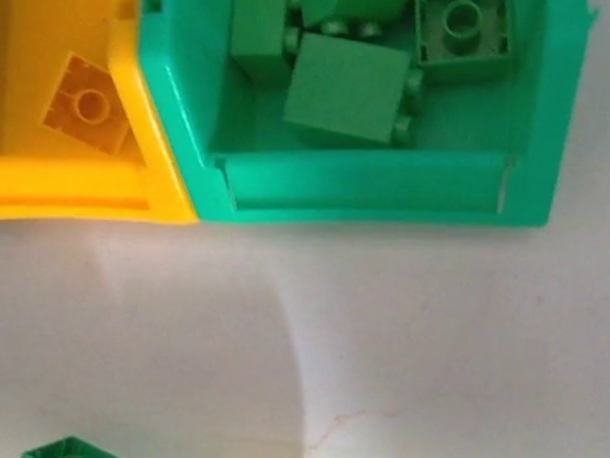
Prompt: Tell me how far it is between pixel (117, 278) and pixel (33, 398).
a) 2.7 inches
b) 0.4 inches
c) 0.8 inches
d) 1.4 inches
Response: a)

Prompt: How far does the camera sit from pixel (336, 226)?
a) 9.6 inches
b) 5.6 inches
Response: a)

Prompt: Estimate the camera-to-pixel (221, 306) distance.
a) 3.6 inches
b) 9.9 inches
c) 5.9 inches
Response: b)

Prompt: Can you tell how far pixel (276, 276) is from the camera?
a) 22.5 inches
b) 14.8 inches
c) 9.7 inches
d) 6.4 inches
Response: c)

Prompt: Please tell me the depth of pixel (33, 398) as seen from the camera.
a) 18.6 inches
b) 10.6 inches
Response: b)

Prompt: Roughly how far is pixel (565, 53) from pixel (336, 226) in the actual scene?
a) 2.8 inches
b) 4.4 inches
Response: b)

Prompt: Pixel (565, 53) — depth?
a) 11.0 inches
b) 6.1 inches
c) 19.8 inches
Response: b)

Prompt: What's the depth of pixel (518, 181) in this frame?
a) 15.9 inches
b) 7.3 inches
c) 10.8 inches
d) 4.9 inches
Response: b)

